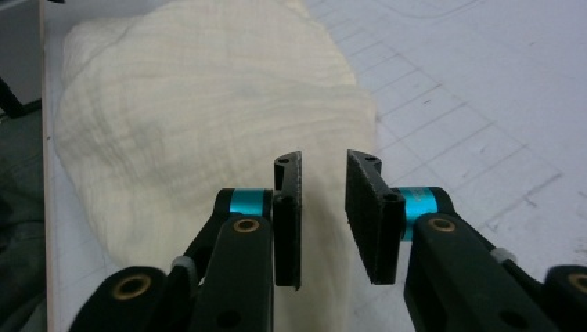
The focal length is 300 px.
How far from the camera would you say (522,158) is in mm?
149

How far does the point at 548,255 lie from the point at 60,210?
0.806ft

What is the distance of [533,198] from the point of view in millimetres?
137

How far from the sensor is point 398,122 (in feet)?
0.569

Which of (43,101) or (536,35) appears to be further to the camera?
(43,101)

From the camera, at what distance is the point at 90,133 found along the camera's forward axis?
0.490ft

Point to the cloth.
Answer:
(200, 118)

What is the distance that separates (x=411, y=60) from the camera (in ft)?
0.657

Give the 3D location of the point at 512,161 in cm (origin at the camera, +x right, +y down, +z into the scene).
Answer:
(11.1, -0.3, 14.9)

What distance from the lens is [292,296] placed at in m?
0.110

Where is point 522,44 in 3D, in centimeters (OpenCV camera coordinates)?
(14.9, -7.9, 19.3)

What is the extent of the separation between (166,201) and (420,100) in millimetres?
151

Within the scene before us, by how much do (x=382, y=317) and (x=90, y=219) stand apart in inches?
5.46

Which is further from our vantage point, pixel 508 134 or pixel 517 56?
pixel 517 56

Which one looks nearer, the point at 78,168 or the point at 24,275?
the point at 78,168

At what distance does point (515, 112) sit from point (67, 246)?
0.835 ft

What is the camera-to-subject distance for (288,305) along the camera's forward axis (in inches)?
4.25

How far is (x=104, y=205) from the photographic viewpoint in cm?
13.7
